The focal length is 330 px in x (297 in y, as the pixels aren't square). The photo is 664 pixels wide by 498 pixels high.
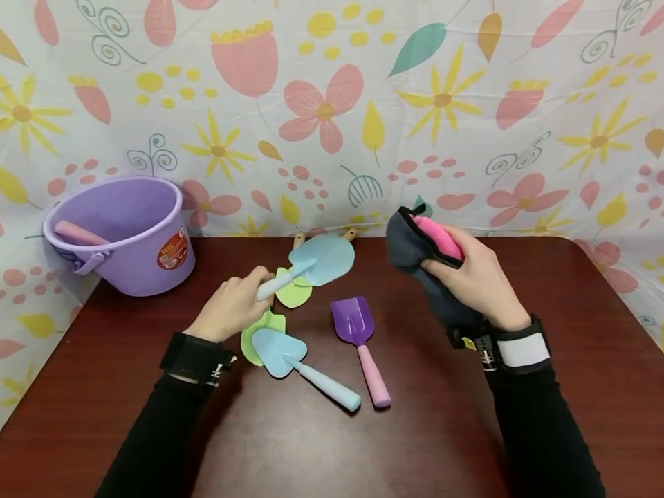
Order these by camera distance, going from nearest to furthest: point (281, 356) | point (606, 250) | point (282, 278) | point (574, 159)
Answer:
point (282, 278), point (281, 356), point (574, 159), point (606, 250)

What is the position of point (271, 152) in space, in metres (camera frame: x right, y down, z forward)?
(-0.103, -0.182, 0.555)

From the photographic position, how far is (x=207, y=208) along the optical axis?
664 millimetres

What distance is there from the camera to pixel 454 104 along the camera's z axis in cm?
47.8

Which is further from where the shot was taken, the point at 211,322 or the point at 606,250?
the point at 606,250

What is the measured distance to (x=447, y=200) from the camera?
0.64m

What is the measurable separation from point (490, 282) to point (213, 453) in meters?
0.43

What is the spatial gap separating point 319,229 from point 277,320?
0.26m

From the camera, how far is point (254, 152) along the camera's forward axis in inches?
21.69

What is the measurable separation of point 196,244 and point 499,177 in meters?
0.63

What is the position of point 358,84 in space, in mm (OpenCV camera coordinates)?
(38, -266, 479)

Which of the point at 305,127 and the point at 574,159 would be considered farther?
the point at 574,159

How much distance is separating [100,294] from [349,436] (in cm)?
53.6

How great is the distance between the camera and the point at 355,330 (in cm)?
55.7

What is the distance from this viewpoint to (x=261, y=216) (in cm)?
68.7

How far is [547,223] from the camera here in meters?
0.71

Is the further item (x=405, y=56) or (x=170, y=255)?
(x=170, y=255)

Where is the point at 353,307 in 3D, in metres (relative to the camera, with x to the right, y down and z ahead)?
(0.037, 0.114, 0.573)

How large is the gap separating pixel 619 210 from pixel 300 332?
65.0 centimetres

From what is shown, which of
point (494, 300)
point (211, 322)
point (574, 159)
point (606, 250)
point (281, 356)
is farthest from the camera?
point (606, 250)

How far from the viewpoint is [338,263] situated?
0.46 meters

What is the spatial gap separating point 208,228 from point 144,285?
0.654 feet

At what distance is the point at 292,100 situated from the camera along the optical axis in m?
0.48
